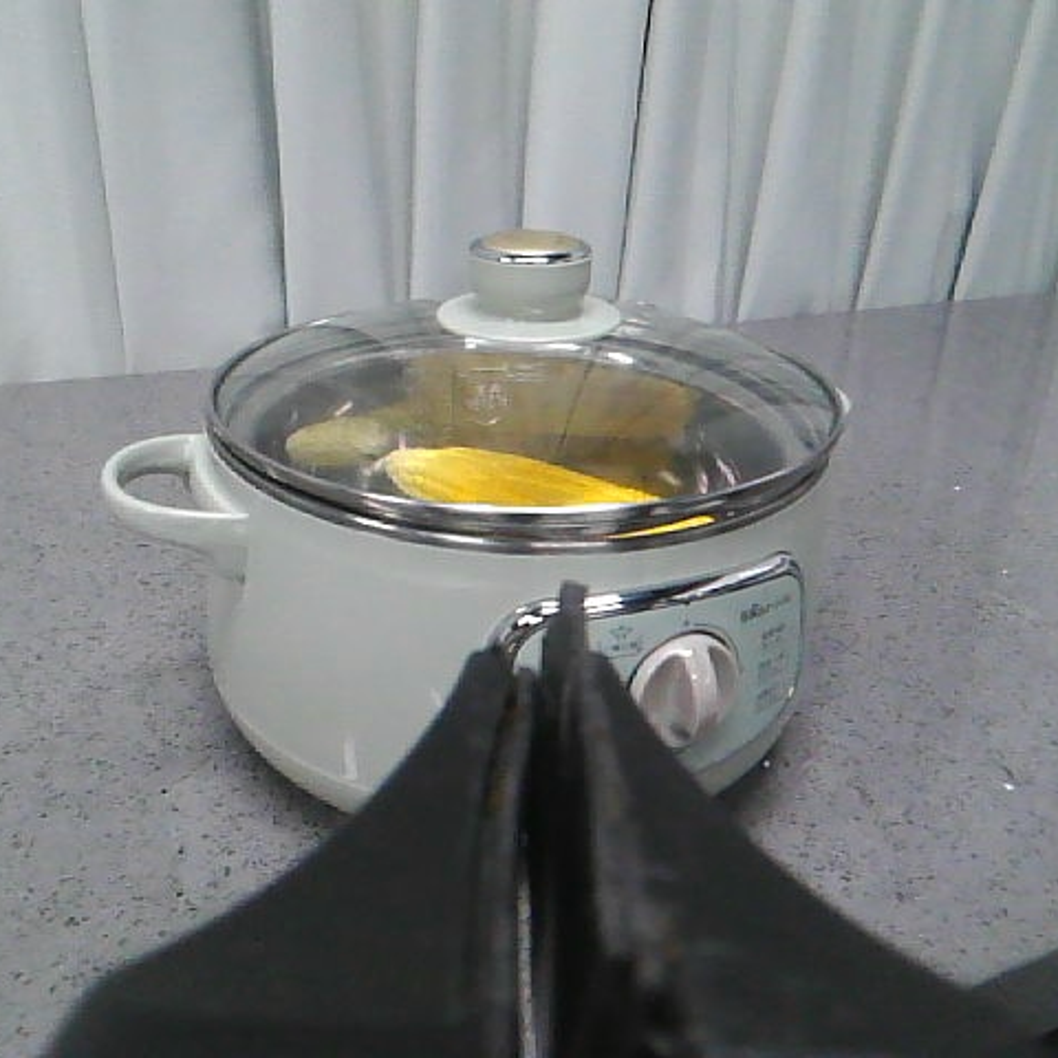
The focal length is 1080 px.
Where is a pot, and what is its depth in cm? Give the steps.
Pixel: (325, 479)
Endpoints: (153, 536), (822, 499)
Apparent span = √((822 - 153)² + (536 - 499)²) = 670 px
True span ≈ 22.5 cm
Depth = focal length · true span / apparent span = 1080 · 22.5 / 670 = 36.3 cm
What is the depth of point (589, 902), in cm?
7.7
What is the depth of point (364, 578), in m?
0.332
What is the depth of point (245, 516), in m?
0.354
